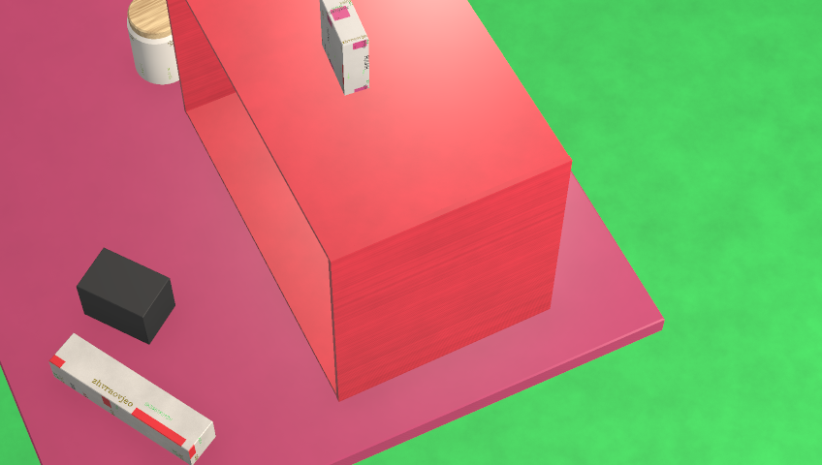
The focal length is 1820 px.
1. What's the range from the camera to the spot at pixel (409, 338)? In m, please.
2.08 m.
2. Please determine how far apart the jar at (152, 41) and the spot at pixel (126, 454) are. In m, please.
0.53 m.
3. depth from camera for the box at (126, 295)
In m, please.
2.12 m.
